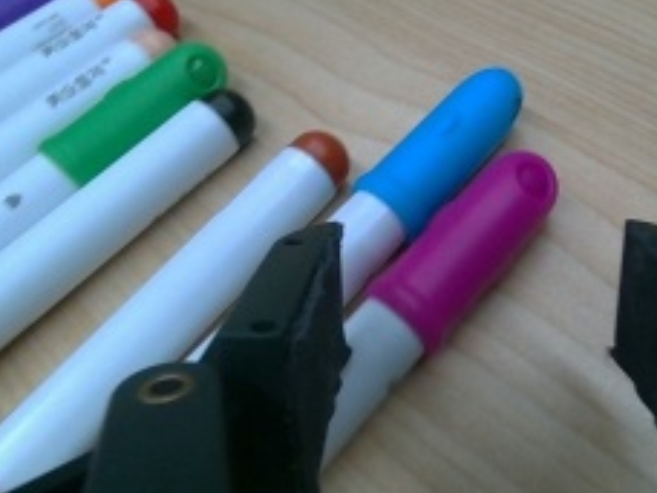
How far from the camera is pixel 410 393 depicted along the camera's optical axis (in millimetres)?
120

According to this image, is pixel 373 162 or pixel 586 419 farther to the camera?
pixel 373 162

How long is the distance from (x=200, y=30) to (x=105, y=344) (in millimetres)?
105

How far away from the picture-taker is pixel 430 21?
175 mm

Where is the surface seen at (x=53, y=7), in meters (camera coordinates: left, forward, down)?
(0.074, 0.181, -0.065)

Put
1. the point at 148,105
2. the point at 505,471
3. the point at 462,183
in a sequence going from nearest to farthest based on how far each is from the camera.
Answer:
1. the point at 505,471
2. the point at 462,183
3. the point at 148,105

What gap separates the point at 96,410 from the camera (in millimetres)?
120

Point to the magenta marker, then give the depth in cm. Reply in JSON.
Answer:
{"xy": [453, 260], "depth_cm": 11.7}

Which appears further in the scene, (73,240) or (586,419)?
(73,240)

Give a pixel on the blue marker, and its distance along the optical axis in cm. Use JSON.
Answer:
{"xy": [430, 151], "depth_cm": 13.1}

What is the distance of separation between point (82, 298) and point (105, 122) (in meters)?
0.041

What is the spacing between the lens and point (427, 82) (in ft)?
0.535

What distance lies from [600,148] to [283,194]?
75mm

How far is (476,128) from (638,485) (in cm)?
7.8

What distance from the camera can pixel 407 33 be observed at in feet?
0.571

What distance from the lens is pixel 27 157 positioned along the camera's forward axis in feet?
0.505

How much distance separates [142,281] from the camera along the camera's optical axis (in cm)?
14.5

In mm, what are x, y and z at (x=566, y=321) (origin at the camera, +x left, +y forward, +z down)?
(-48, 121, 15)

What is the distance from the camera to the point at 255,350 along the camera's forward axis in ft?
0.228
